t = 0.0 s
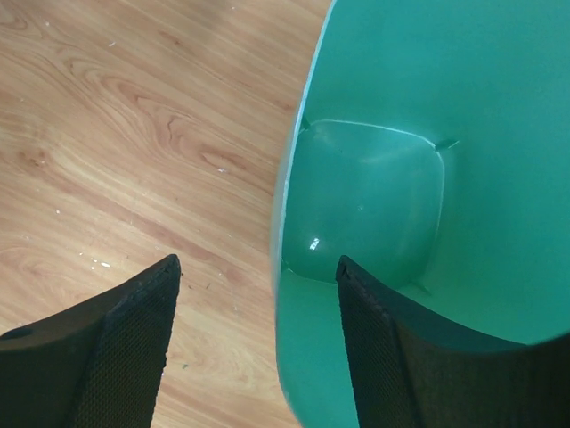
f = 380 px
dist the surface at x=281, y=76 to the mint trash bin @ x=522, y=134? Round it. ~9 in.
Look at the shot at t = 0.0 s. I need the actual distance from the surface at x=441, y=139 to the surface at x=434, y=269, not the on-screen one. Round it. ~5 in.
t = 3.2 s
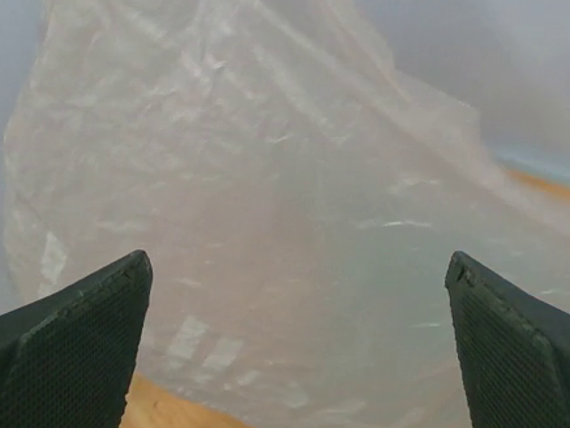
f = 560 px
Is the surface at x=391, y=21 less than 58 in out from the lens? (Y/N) Y.
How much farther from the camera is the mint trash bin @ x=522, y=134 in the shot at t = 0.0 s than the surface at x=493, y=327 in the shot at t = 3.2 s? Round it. 7 in.
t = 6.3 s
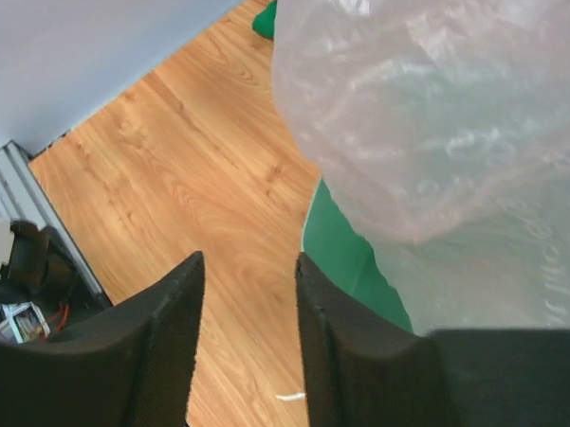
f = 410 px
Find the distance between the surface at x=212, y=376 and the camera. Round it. ~19 in.
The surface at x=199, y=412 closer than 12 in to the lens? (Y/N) N.
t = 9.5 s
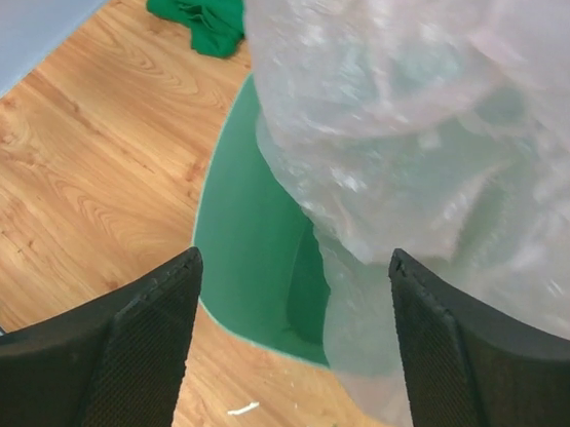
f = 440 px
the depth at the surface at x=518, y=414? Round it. ~2 in.
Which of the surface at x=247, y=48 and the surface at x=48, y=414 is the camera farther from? The surface at x=247, y=48.
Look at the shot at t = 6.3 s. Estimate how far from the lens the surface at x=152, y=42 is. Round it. ~29 in.
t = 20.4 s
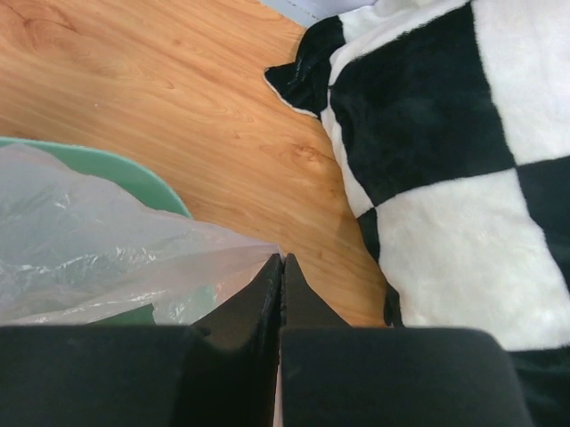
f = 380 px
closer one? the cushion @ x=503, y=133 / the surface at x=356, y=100 The cushion @ x=503, y=133.
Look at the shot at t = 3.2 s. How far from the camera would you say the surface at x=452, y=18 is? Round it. ~32 in.
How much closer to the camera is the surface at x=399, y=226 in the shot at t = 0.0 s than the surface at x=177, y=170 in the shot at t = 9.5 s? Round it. 7 in.
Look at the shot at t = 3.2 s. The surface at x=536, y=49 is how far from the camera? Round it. ~29 in.
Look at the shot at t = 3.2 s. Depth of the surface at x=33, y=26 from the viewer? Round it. ~30 in.
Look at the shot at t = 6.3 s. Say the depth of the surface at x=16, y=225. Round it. ~17 in.
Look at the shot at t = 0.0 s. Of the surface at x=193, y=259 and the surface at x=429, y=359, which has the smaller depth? The surface at x=429, y=359.
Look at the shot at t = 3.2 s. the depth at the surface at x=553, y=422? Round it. ~3 in.
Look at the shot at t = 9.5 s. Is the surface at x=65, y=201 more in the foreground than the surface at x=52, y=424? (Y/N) N.
